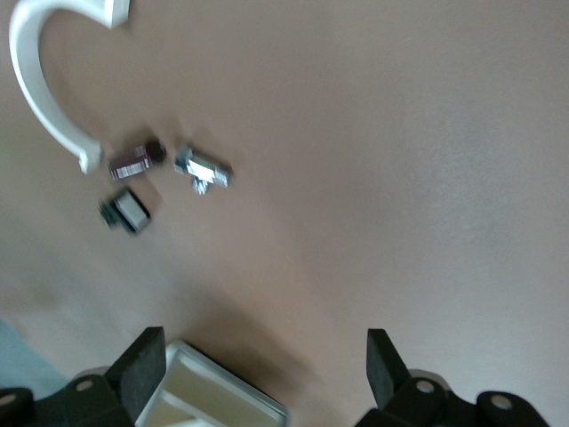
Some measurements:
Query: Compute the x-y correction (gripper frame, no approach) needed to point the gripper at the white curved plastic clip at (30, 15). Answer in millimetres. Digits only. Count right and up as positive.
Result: -217, 227
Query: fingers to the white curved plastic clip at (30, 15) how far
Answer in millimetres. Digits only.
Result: 353
